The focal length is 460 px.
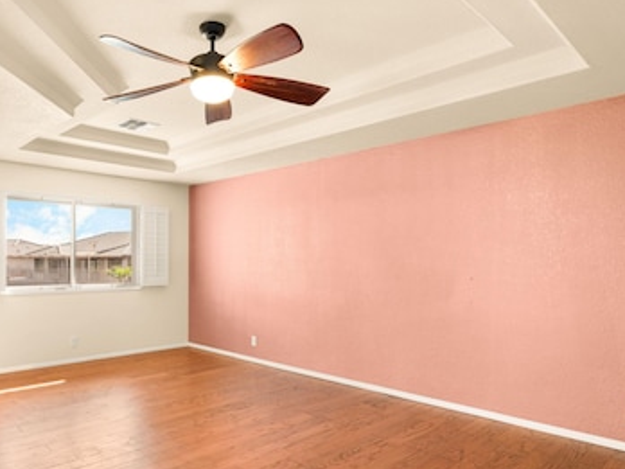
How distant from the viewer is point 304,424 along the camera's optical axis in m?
3.63

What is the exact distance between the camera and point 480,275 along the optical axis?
4108mm

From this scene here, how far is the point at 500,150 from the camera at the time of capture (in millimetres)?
4051

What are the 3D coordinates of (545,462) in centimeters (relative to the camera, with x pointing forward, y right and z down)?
(315, 147, 149)

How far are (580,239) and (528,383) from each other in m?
1.17

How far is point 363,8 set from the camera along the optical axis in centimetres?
265

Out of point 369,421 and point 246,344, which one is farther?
point 246,344

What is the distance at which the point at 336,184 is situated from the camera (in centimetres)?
508

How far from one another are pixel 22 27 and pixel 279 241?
3694 mm

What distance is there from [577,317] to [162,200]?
5021 millimetres

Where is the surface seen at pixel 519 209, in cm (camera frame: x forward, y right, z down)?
(394, 159, -18)

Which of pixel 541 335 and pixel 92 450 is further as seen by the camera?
pixel 541 335

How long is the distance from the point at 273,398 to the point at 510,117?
3164 mm

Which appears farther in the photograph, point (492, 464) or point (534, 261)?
point (534, 261)

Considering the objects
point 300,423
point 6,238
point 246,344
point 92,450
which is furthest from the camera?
point 246,344

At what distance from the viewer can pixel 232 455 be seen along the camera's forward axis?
2.96 meters

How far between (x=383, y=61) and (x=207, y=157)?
8.34 ft

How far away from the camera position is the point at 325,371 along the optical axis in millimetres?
5064

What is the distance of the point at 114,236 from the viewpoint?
5.92 m

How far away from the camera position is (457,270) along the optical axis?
424 centimetres

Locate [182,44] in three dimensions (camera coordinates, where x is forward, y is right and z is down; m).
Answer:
(2.85, -0.85, -1.19)

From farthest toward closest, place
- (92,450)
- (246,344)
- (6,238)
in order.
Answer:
1. (246,344)
2. (6,238)
3. (92,450)

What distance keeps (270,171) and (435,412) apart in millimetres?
3270
